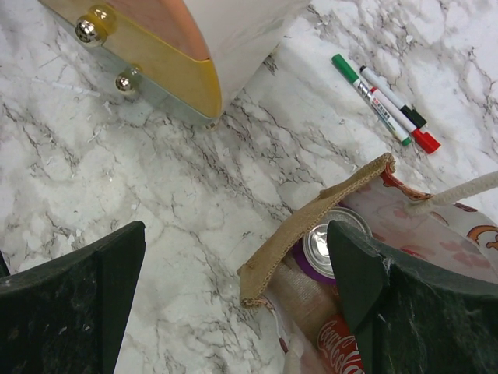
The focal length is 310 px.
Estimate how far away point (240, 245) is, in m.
0.34
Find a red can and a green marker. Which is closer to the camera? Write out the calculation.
Red can: pixel (338, 347), depth: about 25.5 cm
Green marker: pixel (398, 132), depth: about 36.0 cm
Depths: 25.5 < 36.0
Closer: red can
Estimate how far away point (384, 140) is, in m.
0.37
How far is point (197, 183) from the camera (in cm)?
35.4
